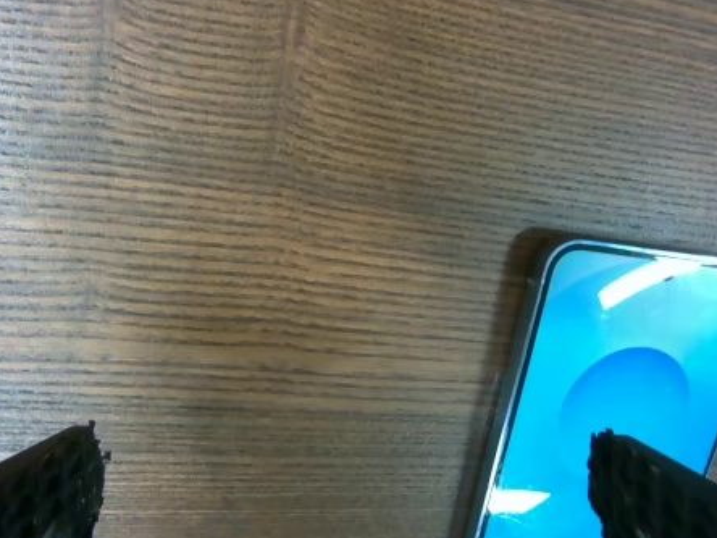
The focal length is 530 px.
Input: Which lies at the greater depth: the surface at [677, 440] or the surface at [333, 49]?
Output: Probably the surface at [677, 440].
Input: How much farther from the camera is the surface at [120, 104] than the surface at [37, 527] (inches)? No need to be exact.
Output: Roughly 1 inch.
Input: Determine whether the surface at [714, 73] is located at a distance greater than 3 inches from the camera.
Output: Yes
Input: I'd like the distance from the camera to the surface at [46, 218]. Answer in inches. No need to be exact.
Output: About 4 inches.
